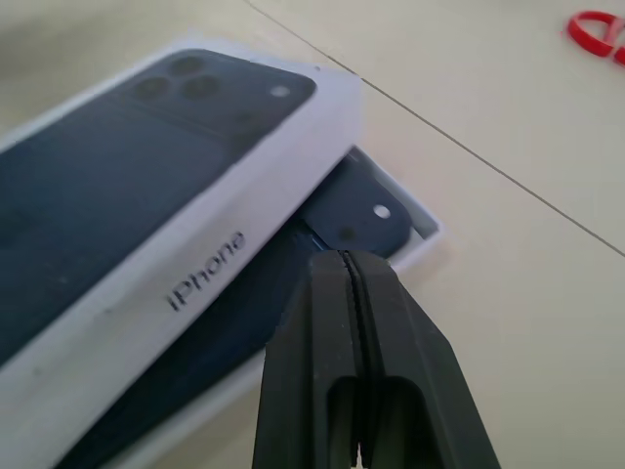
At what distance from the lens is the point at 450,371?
0.200 ft

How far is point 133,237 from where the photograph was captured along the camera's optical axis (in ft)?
0.35

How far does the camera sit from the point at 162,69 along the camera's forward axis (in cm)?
16.9

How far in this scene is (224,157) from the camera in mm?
123

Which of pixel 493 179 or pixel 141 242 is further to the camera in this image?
pixel 493 179

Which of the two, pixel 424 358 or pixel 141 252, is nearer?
pixel 424 358

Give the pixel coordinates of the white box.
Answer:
(423, 230)

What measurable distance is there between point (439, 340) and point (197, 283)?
7.5 cm

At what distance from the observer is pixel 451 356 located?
0.06 meters

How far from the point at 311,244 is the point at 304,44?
0.616 feet

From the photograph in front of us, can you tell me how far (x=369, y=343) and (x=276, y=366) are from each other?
0.01 metres

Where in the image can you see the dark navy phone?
(344, 207)

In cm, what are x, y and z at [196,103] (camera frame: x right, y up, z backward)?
(-4.1, 4.9, -14.3)

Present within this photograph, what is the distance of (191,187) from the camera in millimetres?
116

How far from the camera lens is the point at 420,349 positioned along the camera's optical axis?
0.06 meters

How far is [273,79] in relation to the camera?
0.15 m

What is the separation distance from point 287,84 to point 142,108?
5.7 cm

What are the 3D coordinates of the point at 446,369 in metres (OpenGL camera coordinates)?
(0.022, -0.022, -0.061)

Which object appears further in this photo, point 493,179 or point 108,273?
point 493,179
